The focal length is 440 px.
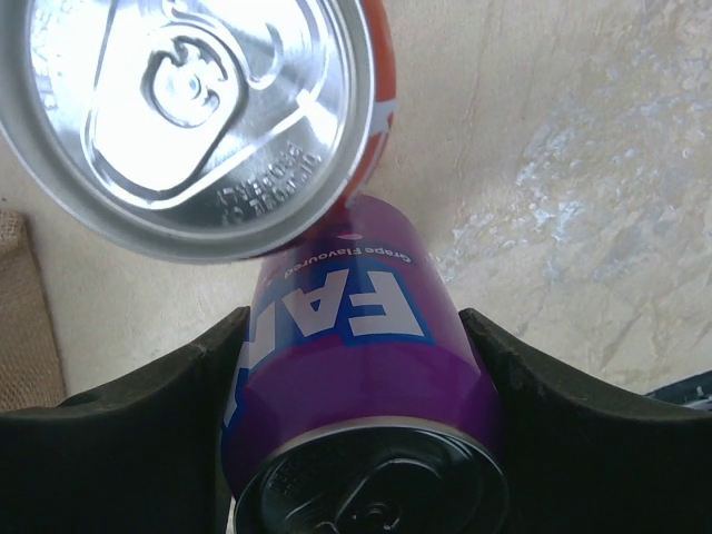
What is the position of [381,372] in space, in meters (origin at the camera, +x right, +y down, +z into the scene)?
(0.003, 0.018, 0.079)

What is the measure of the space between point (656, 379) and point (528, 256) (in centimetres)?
11.5

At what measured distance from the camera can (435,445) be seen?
3.13 inches

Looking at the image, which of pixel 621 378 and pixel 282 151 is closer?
pixel 282 151

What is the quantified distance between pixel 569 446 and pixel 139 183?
0.081 m

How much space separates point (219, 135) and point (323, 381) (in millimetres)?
44

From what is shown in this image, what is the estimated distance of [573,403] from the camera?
0.071m

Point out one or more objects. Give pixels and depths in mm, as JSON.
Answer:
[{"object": "orange-red can", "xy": [213, 111], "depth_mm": 63}, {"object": "purple grape can", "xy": [356, 368], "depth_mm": 78}]

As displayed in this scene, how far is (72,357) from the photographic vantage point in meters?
0.202

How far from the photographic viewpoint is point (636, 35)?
0.170 meters

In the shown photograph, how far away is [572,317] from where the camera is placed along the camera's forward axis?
0.218m

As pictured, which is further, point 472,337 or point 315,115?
point 472,337

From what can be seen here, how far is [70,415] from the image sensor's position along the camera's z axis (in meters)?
0.063

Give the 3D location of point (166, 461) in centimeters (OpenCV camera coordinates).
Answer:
(-3.7, 3.6, 8.2)

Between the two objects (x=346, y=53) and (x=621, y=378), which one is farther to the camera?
(x=621, y=378)

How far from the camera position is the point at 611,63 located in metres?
0.174

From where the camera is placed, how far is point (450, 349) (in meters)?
0.090

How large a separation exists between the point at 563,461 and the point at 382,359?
0.035 metres
